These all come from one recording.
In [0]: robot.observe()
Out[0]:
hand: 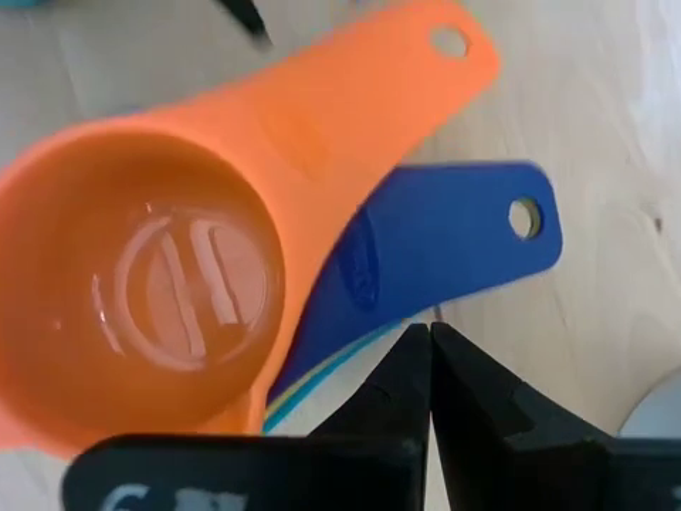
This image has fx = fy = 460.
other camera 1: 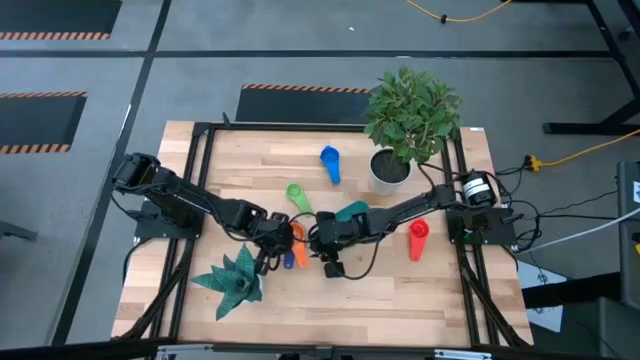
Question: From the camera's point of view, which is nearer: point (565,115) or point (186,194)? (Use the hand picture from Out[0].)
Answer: Point (186,194).

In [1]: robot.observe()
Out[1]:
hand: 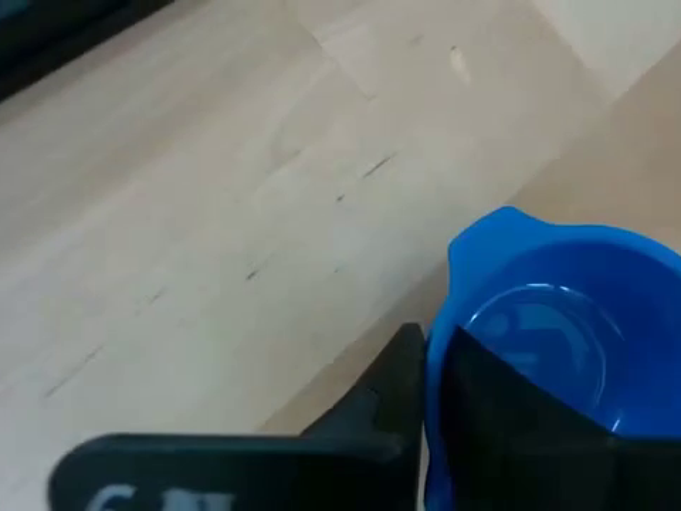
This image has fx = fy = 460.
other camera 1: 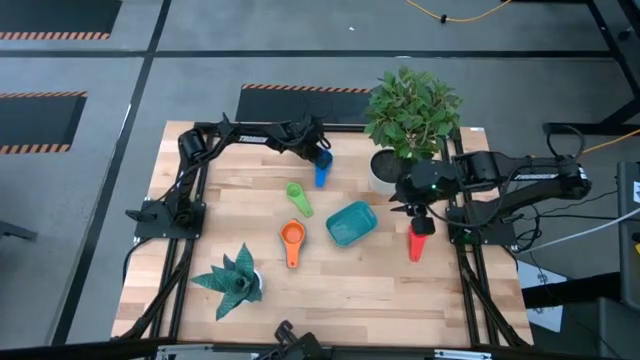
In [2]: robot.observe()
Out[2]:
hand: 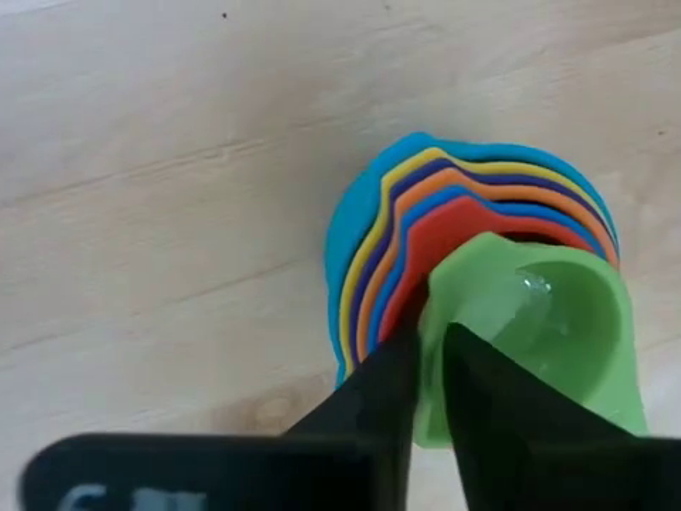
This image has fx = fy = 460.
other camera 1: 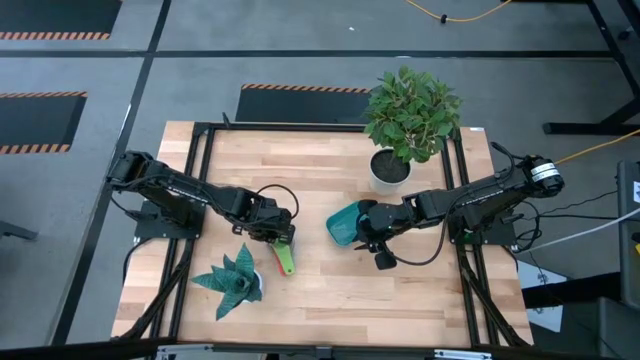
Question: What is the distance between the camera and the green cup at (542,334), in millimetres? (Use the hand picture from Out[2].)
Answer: ~131 mm.

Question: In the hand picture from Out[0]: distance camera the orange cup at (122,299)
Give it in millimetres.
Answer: ~137 mm.

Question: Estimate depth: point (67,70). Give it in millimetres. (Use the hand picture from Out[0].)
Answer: ~176 mm.

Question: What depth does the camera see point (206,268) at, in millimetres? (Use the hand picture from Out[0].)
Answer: ~143 mm.

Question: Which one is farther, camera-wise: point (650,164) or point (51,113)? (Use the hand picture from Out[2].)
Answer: Point (650,164).

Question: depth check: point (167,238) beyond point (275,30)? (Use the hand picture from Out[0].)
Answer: No.

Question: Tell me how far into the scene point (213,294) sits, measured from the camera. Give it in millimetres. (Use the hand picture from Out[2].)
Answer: ~173 mm.

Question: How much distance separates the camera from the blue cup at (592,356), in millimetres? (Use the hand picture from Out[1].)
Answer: ~120 mm.

